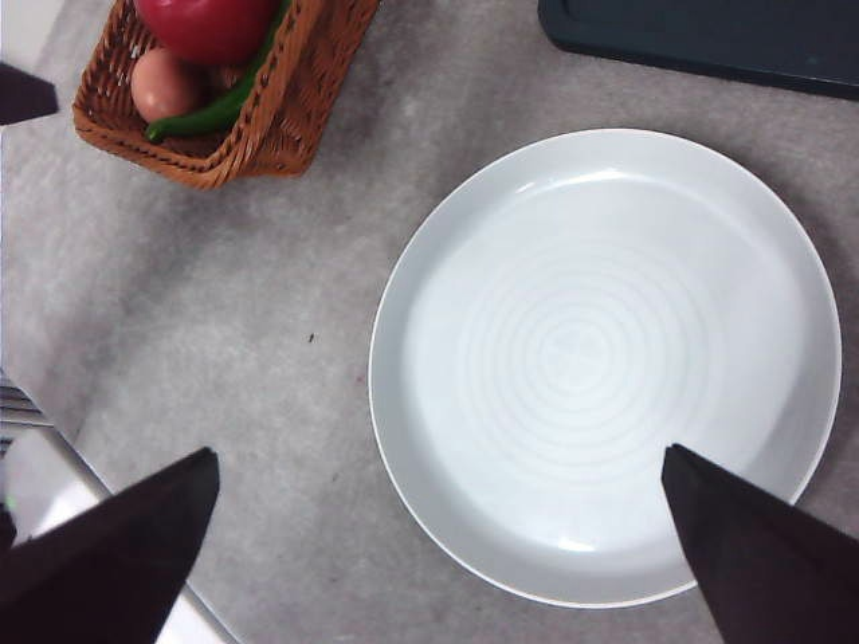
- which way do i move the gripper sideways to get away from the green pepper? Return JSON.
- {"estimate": "right"}
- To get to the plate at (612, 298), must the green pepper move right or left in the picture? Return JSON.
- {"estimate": "right"}
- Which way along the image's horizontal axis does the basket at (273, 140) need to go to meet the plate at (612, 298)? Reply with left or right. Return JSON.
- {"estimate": "right"}
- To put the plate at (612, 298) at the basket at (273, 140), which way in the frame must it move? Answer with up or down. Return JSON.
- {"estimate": "up"}
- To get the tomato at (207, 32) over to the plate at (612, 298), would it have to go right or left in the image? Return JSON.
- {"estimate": "right"}
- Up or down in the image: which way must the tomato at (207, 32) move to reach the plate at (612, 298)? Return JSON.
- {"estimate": "down"}
